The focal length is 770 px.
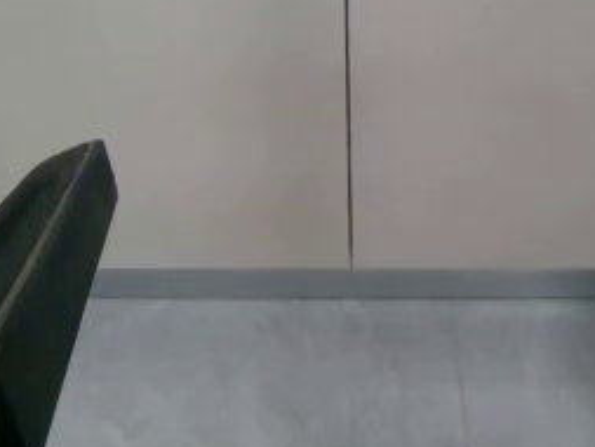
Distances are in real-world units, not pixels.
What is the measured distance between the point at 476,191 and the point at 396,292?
0.798ft

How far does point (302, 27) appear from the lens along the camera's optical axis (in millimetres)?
661

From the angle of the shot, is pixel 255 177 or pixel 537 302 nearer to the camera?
pixel 255 177

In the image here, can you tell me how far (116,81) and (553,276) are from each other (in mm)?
578

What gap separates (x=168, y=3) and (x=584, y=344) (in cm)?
63.2

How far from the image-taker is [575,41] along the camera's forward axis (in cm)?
65.4

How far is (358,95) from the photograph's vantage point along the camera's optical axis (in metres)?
0.71

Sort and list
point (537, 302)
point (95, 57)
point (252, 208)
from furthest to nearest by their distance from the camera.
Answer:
point (537, 302) > point (252, 208) > point (95, 57)

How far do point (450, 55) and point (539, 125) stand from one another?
0.12 metres

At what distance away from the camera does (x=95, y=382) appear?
3.083 feet

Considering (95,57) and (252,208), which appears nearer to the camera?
(95,57)

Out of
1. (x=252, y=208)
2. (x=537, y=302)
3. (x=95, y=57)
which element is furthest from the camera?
(x=537, y=302)

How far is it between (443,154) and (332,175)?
4.48 inches

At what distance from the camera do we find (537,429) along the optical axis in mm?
857

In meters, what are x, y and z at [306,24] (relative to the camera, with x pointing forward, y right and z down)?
(0.659, 0.008, -0.172)

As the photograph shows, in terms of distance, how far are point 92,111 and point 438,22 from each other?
1.091 ft

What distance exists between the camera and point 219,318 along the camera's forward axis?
39.11 inches

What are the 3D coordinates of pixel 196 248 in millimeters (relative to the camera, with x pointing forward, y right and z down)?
(866, -112, 27)

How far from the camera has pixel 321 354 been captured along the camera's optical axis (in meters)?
0.95

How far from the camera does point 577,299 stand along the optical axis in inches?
38.18

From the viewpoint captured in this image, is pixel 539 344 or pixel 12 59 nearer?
pixel 12 59

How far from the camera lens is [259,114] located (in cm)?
73.1

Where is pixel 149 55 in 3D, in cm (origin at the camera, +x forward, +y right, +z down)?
(68.9, -13.1, -15.0)
